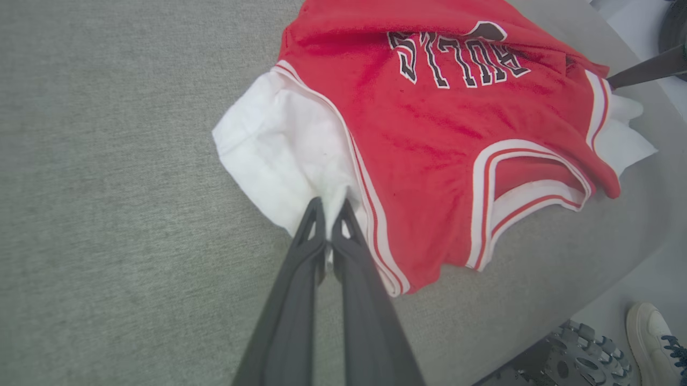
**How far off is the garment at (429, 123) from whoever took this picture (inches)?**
8.1 in

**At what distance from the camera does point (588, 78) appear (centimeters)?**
25.2 cm

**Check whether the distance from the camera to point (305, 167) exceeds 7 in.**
no

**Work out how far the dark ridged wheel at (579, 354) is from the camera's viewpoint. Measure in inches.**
15.7 in

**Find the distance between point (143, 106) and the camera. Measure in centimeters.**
15.6 cm

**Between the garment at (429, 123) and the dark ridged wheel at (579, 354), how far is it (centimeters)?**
48.9 cm

